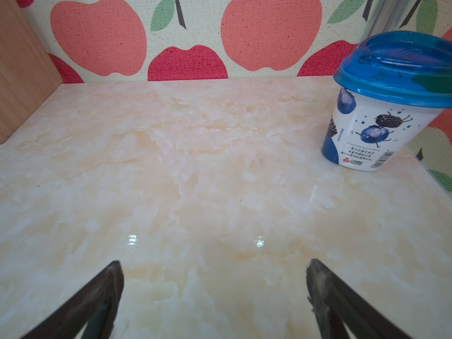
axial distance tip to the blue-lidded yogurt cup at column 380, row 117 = 11.1cm
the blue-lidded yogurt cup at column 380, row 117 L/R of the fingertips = right
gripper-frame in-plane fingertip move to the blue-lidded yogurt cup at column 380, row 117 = right by 15.2cm, up by 4.5cm
